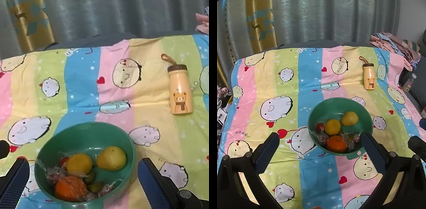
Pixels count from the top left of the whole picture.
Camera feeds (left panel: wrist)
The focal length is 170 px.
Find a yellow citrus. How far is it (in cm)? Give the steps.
Location: (79, 162)
Opposite edges: (66, 162), (92, 166)
Size in pixels = √((92 − 66)² + (166 − 162)²) = 26 px
True size ≈ 5.9 cm
Depth = focal length × true size ÷ size in pixels = 170 × 5.9 ÷ 26 = 38.6 cm
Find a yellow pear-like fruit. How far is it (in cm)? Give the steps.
Location: (111, 158)
Opposite edges: (96, 158), (127, 158)
Size in pixels = 127 − 96 = 31 px
True size ≈ 6.6 cm
Depth = focal length × true size ÷ size in pixels = 170 × 6.6 ÷ 31 = 36.2 cm
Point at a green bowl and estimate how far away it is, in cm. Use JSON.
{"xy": [85, 135], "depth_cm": 41.3}
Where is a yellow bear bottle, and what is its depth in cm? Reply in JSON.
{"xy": [180, 89], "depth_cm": 41.6}
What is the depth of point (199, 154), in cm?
32.6
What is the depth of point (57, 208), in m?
0.318
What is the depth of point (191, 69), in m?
0.441
